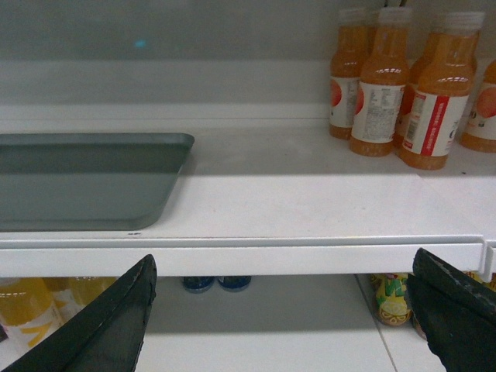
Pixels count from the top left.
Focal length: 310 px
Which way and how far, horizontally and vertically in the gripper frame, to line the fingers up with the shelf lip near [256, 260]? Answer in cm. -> 0.9 cm left, then 13.8 cm down
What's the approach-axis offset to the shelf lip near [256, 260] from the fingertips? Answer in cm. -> 15.0 cm
